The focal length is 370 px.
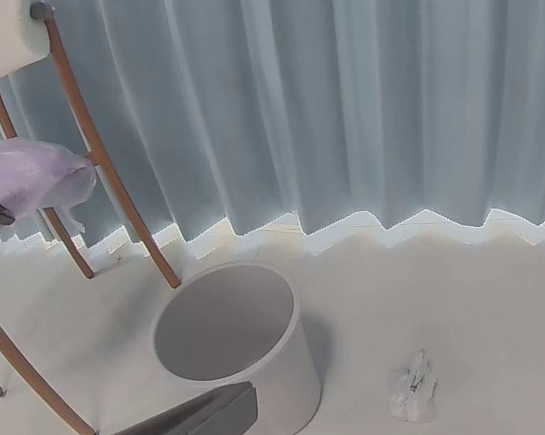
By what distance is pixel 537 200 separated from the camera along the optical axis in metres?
0.705

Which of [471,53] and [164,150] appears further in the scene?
[164,150]

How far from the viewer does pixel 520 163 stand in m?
0.692

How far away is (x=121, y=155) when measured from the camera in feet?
3.443

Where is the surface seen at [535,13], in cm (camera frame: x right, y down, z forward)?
(47.0, -41.1, 51.8)

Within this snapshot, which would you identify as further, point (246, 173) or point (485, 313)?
point (246, 173)

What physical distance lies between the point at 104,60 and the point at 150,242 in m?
0.461

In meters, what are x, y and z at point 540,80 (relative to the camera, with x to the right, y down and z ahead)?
(0.522, -0.292, 0.577)

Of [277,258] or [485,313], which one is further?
[277,258]

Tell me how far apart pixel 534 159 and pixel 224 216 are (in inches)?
34.14

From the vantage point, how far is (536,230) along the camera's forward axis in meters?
0.746

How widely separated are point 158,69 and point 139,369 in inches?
26.50

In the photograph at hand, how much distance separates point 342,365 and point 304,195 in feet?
1.378

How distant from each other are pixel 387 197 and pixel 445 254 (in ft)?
0.654

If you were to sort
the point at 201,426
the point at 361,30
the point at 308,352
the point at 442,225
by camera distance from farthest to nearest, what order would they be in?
1. the point at 442,225
2. the point at 361,30
3. the point at 308,352
4. the point at 201,426

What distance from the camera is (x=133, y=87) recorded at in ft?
2.904

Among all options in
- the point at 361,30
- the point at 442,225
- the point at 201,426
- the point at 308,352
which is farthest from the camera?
the point at 442,225

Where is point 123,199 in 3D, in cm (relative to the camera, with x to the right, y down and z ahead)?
(-33.3, -3.8, 84.7)

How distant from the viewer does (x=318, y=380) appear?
61.6 centimetres

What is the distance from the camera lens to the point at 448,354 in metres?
0.595

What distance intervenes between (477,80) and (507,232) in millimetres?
406

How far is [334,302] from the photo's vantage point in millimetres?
799

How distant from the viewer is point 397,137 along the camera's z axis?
778 millimetres
